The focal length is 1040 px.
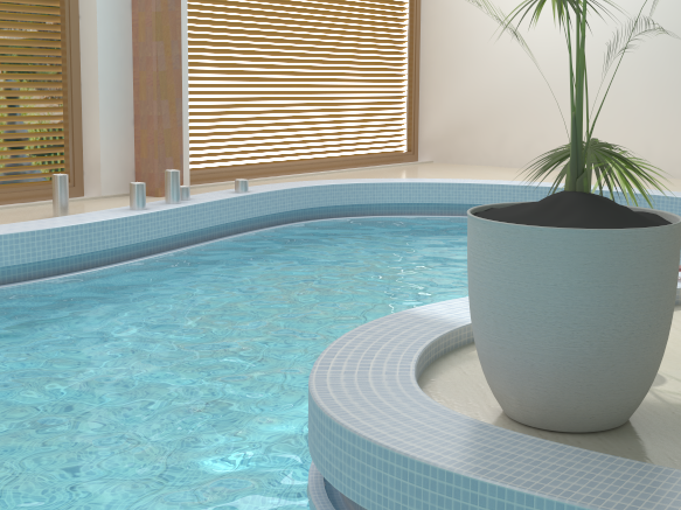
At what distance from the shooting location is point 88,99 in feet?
29.2

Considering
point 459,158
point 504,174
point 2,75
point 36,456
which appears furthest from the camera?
point 459,158

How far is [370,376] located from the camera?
343 cm

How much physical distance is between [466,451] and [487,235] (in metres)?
0.66

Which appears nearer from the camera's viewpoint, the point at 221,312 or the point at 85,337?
the point at 85,337

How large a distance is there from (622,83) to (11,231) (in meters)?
7.45

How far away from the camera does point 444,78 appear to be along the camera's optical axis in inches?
509

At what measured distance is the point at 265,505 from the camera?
10.6 feet

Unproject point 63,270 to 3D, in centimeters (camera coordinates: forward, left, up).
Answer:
(696, 183, -10)

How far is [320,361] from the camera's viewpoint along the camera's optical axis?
142 inches

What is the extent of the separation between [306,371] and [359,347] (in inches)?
36.9

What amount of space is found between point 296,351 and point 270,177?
5.81 metres

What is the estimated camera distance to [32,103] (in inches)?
351

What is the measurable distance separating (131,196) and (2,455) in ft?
13.4

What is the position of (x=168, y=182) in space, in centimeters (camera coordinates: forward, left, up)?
(795, 130, 55)

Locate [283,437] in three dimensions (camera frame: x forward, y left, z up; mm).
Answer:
(3843, 209, -669)

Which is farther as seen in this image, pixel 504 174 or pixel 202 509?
pixel 504 174

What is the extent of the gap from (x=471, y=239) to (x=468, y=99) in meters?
9.84

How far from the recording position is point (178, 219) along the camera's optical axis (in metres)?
7.82

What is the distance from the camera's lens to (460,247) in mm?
8117

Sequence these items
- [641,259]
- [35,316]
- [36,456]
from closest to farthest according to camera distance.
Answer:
[641,259] < [36,456] < [35,316]

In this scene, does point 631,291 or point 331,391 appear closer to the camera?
point 631,291

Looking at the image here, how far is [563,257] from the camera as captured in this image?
9.49 ft
